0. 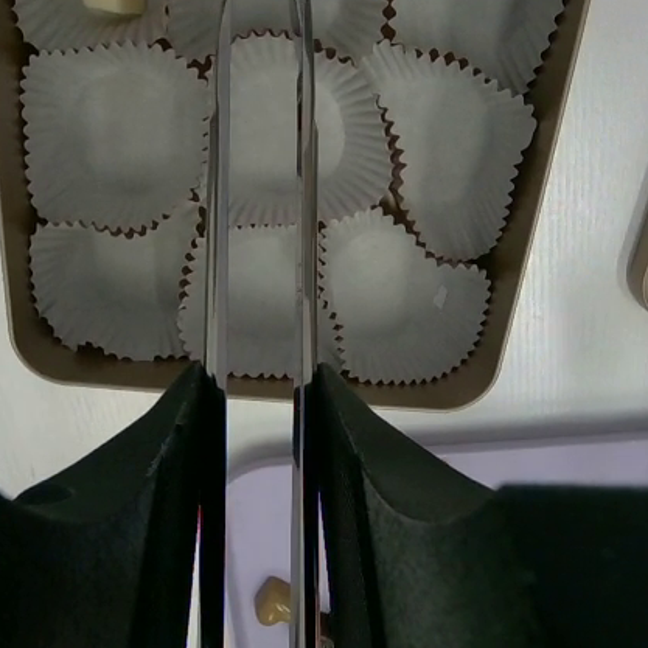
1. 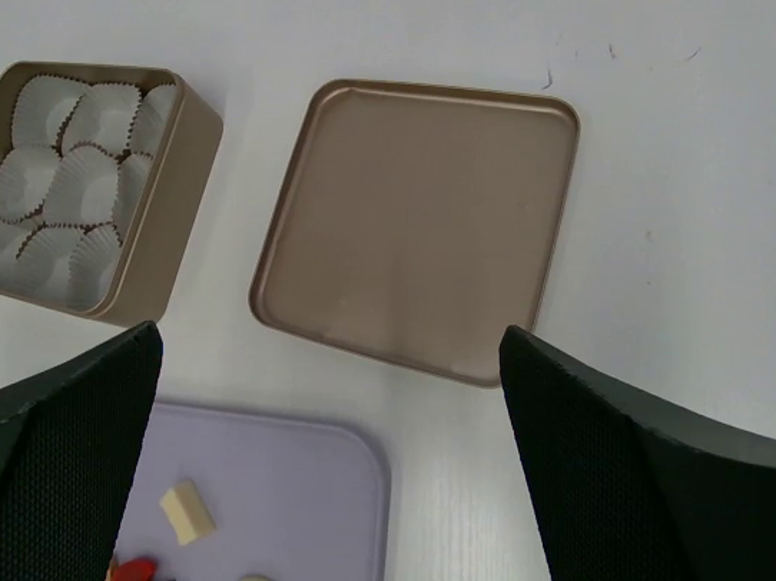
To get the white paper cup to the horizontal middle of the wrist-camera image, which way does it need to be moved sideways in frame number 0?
right

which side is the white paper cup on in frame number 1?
left

